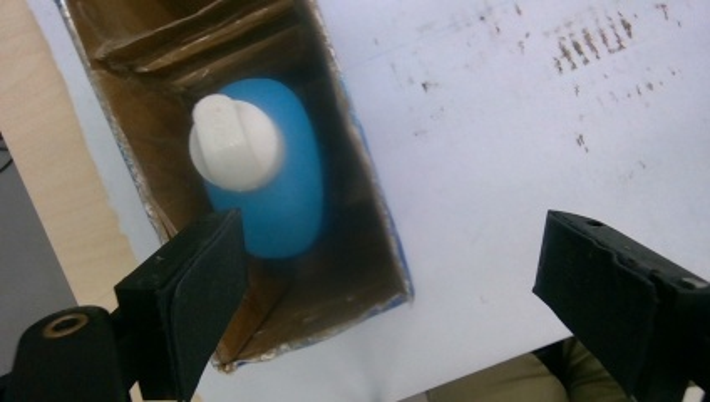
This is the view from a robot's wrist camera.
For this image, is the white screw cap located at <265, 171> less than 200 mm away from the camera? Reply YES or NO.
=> YES
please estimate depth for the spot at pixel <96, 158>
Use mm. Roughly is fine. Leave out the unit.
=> 334
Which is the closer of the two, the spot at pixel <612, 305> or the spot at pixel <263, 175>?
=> spot at pixel <612, 305>
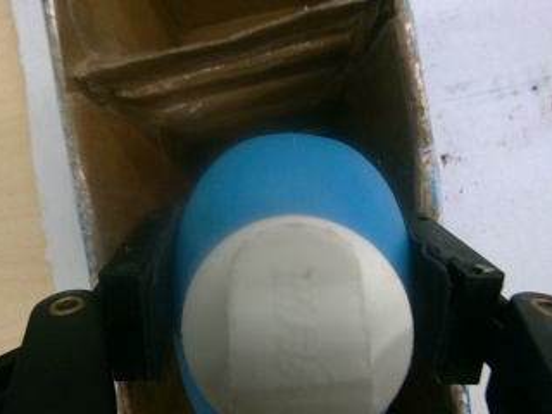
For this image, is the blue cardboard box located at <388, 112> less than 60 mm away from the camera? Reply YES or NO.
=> NO
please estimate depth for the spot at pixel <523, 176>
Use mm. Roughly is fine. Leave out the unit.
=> 269
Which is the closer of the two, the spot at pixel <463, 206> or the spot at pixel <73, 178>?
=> spot at pixel <73, 178>
